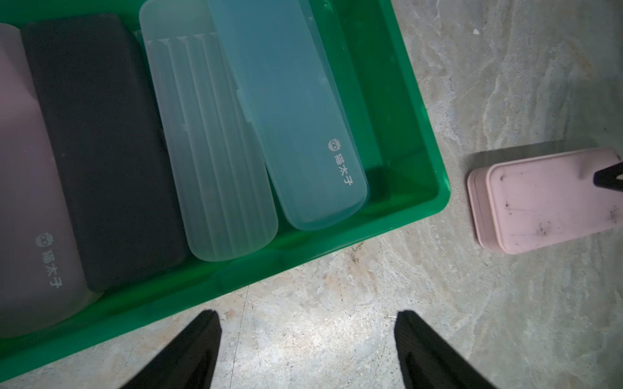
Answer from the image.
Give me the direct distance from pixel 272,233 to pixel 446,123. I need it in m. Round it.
about 0.23 meters
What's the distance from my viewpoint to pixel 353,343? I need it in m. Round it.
about 0.22 meters
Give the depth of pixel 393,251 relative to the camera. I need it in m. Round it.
about 0.23 meters
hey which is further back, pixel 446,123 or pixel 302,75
pixel 446,123
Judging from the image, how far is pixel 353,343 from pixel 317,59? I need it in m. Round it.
about 0.25 meters
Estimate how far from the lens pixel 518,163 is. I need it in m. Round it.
about 0.24 meters
